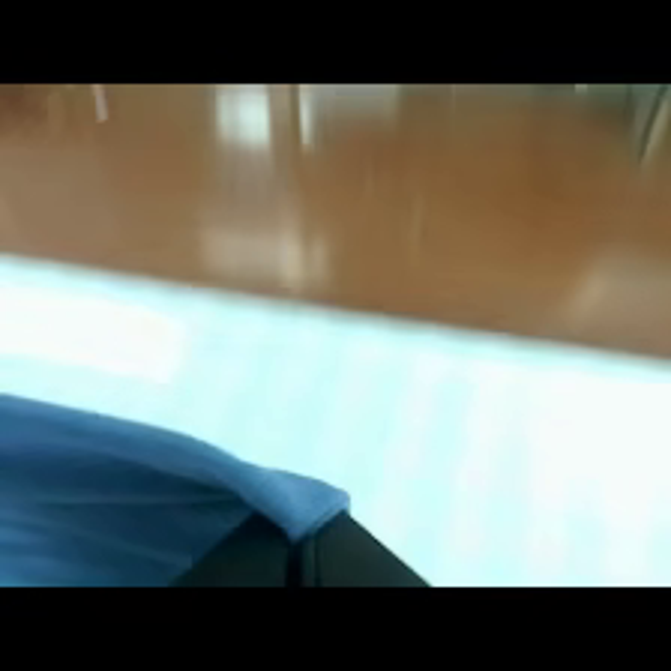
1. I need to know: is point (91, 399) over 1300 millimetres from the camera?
No.
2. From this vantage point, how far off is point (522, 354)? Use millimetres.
810 millimetres.
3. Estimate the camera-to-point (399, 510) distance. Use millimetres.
707 millimetres.
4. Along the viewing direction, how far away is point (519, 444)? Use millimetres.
740 millimetres.
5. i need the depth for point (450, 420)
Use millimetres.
767 millimetres.
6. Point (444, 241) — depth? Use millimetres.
883 millimetres.
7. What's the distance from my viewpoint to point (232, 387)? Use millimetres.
816 millimetres.
